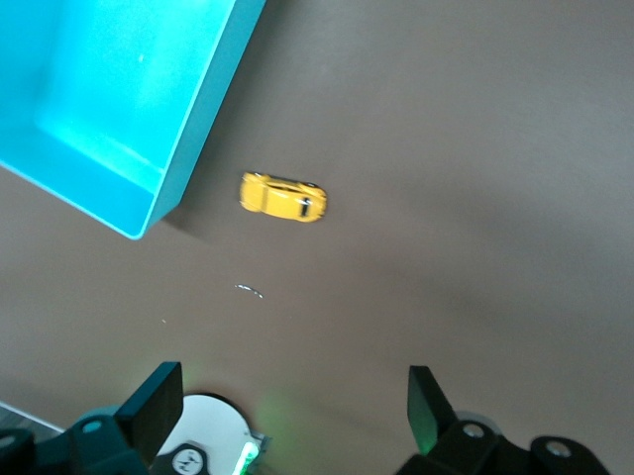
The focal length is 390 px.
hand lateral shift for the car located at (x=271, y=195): 5.1 cm to the left
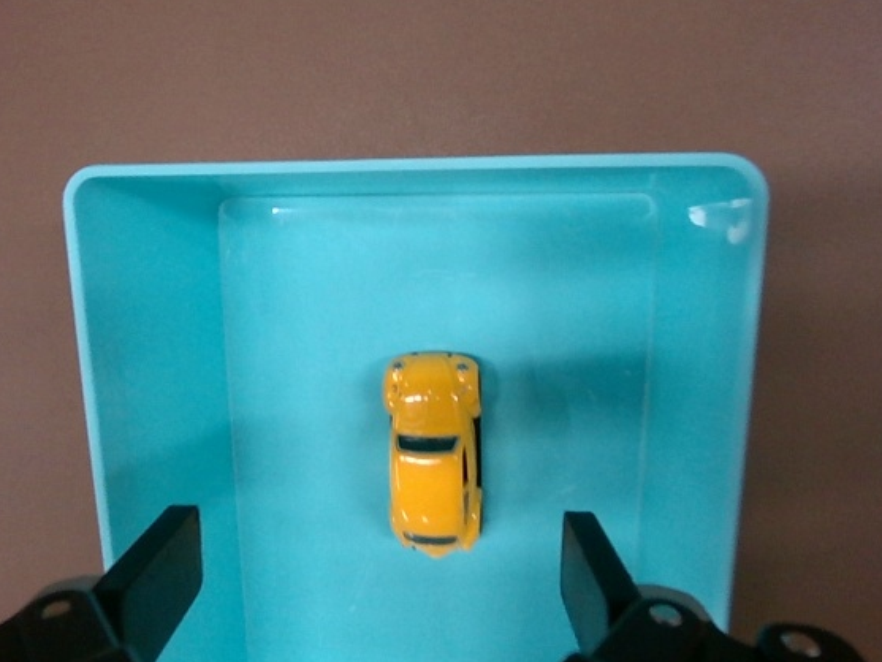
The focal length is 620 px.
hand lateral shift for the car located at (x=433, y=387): 1.6 cm to the right
